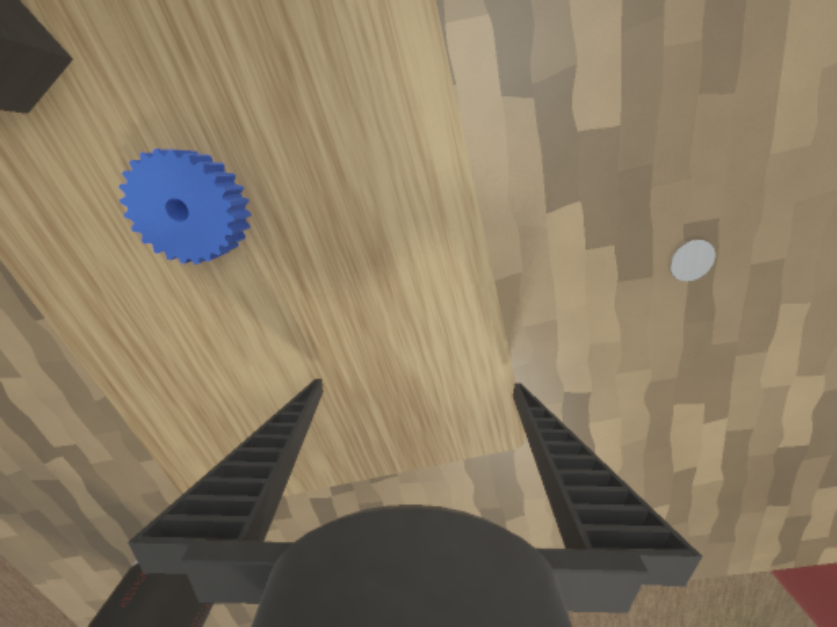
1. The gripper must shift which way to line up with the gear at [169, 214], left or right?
left
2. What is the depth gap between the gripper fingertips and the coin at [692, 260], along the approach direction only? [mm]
~14 millimeters
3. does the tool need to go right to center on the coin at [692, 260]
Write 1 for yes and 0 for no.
1
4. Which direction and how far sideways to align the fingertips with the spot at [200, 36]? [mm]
82 millimeters left
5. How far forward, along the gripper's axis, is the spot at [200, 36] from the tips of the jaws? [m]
~0.017 meters
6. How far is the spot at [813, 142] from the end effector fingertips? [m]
~0.197 meters
